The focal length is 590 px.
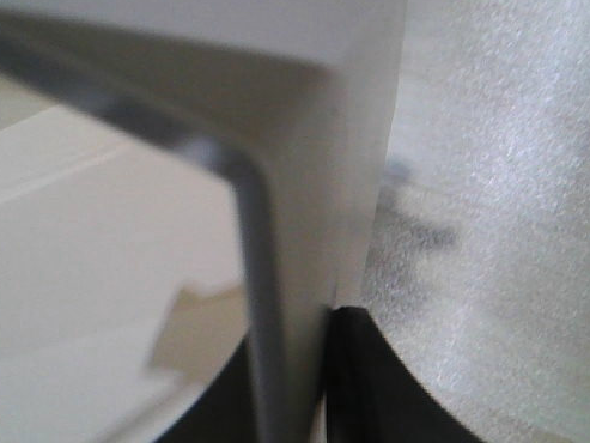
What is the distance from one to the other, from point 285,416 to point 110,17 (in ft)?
0.16

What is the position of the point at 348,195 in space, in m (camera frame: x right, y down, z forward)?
(0.011, -0.005, 0.117)

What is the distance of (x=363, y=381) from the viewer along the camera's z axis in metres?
0.09

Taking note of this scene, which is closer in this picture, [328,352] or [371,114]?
[328,352]

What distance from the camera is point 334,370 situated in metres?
0.10

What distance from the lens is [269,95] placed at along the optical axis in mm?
59

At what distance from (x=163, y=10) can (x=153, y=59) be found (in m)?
0.02

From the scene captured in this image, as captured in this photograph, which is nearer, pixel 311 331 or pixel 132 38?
pixel 132 38

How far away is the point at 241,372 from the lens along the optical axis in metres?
0.09

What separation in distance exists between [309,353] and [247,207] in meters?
0.09

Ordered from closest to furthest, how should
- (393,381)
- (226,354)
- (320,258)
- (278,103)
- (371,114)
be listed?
1. (278,103)
2. (393,381)
3. (371,114)
4. (320,258)
5. (226,354)

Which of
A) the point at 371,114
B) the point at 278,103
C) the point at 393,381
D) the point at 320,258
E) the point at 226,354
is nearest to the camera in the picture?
the point at 278,103

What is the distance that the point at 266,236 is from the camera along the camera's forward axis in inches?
2.19

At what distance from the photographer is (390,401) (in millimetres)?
83

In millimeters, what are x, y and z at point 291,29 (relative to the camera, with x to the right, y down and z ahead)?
(0, -26, 80)

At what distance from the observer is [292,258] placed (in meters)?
0.13

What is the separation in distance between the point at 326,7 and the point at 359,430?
0.06 metres

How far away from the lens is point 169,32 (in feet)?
0.22

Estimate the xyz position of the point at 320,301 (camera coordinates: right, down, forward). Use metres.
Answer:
(0.007, 0.022, 0.165)

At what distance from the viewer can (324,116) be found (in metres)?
0.07

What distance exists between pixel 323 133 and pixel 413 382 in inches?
1.62

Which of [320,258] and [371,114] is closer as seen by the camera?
[371,114]
